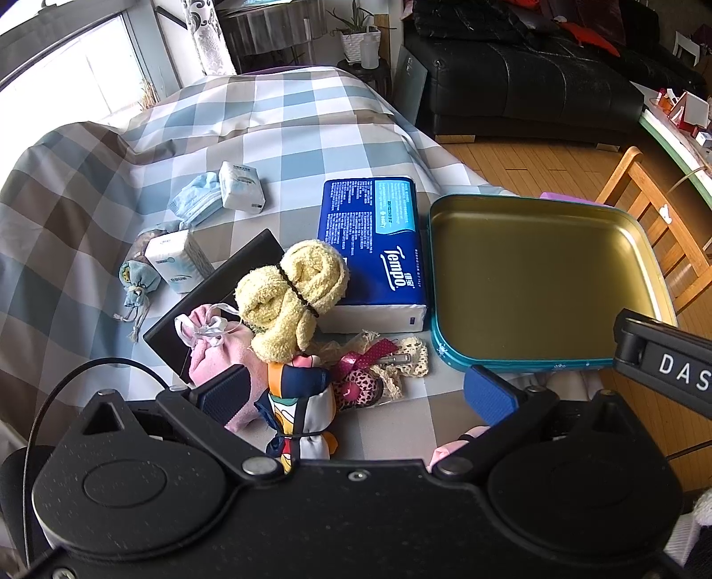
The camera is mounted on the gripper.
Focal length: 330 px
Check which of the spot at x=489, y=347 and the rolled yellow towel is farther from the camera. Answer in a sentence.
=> In this photo, of the spot at x=489, y=347 and the rolled yellow towel, the more distant one is the spot at x=489, y=347.
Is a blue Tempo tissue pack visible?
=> Yes.
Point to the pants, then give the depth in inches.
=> I can't see the pants here.
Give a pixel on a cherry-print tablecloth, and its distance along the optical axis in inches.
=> I can't see the cherry-print tablecloth here.
